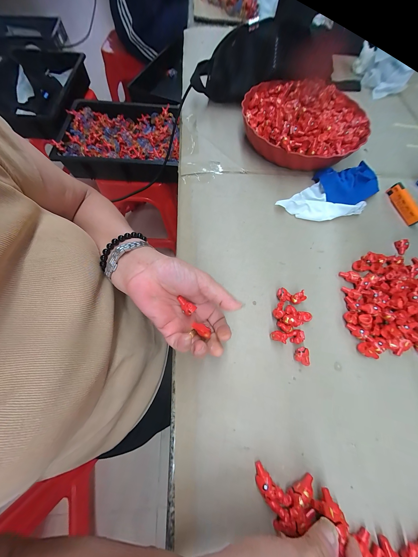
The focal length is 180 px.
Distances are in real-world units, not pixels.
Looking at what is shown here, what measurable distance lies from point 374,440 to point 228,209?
0.37 meters

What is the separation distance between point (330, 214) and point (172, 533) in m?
0.47

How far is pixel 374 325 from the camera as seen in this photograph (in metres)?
0.25

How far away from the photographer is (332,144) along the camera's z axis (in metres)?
0.33

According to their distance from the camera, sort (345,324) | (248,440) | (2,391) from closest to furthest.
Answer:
(2,391) → (248,440) → (345,324)

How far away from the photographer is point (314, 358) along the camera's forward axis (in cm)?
24.5

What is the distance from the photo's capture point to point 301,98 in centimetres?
35.0

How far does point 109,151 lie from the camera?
24.58 inches

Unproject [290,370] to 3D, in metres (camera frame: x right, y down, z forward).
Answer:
(0.107, 0.121, 0.240)

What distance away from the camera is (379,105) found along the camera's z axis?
0.52m

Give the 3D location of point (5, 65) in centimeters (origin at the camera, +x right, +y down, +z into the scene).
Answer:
(-85.4, -89.6, 76.7)

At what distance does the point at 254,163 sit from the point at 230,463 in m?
0.47

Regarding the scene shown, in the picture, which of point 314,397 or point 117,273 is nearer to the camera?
point 117,273

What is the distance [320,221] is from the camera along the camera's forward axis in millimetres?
318

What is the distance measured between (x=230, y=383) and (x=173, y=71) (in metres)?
1.22

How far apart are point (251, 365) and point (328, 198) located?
31.6 centimetres

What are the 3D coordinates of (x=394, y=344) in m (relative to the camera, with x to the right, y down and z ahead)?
(0.251, 0.089, 0.248)

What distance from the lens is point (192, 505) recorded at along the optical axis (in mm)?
200

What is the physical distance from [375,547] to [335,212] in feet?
1.34

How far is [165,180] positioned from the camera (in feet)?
2.11

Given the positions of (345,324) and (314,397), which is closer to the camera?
(314,397)

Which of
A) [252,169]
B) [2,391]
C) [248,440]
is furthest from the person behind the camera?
[252,169]

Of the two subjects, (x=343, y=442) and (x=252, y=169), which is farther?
(x=252, y=169)
